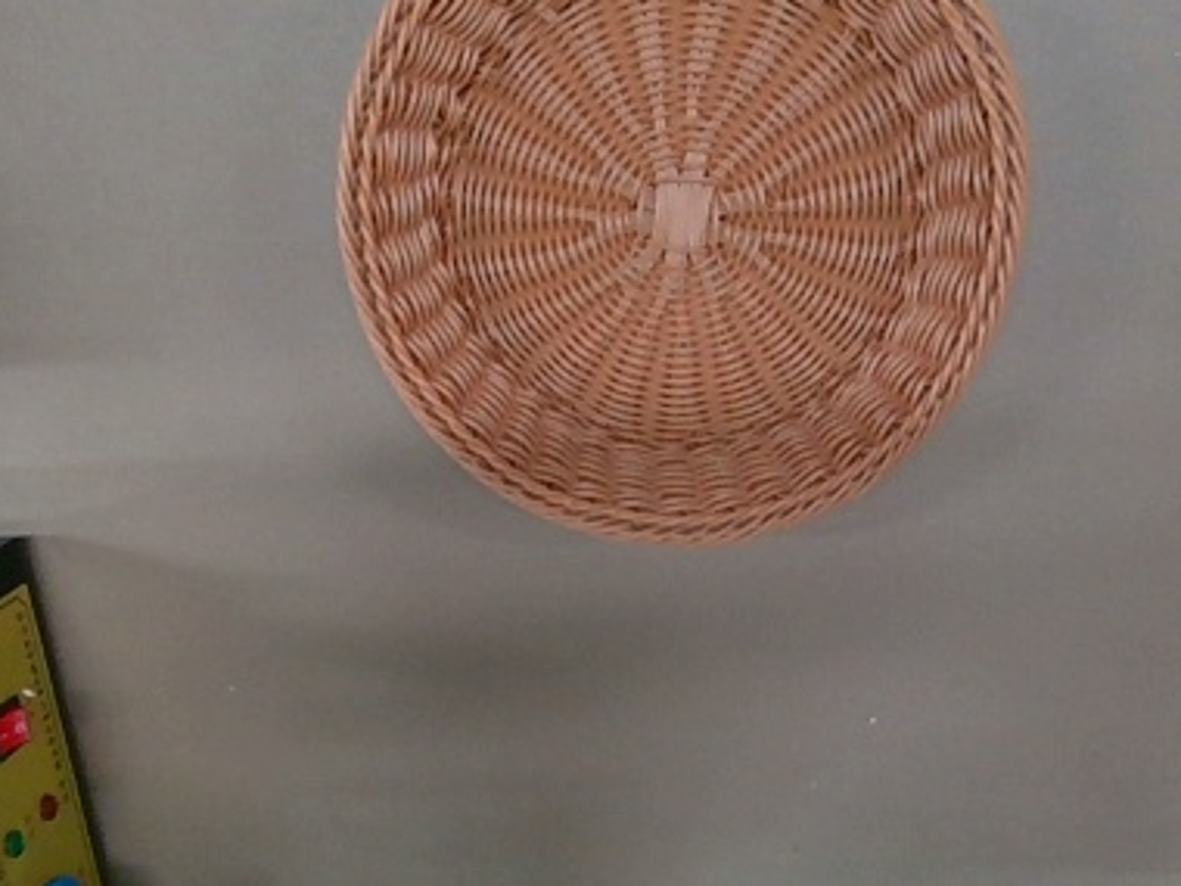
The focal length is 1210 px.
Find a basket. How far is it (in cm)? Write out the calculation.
Location: (685, 163)
Endpoints: (340, 181), (1024, 181)
Apparent size = 1024 - 340 = 684 px
Physical size: about 28.9 cm
Depth = focal length * physical size / apparent size = 1210 * 28.9 / 684 = 51.1 cm
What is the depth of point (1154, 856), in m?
0.671
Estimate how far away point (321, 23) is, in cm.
54.3
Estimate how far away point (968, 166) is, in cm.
51.8
